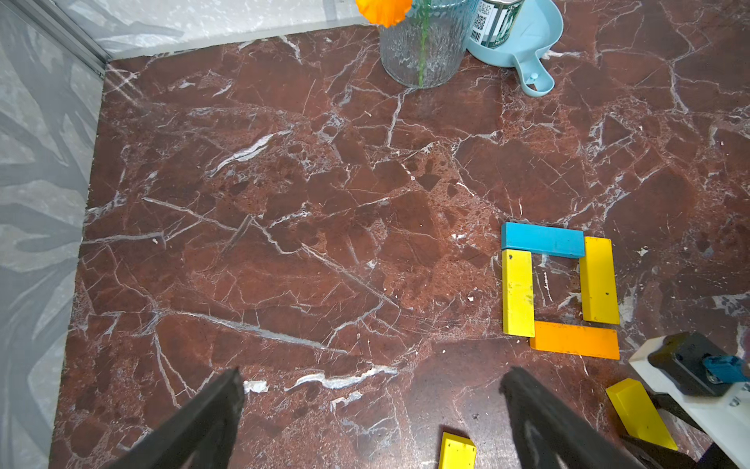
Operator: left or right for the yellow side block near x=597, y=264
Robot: right
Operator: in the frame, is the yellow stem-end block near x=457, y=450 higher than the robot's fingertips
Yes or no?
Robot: No
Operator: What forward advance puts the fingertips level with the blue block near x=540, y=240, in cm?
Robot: 21.1
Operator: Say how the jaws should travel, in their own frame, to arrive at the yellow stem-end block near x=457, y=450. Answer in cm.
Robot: right 8.3, down 20.9 and forward 7.8
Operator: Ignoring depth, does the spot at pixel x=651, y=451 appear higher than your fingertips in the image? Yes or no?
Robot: No
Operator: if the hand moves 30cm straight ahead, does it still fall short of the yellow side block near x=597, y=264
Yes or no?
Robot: No
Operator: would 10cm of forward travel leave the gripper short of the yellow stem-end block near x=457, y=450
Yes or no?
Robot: No
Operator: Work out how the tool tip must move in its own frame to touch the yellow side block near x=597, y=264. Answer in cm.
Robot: right 25.9, down 7.9 and forward 19.1
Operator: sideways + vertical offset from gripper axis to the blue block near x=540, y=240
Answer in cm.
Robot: right 19.8 and down 5.9
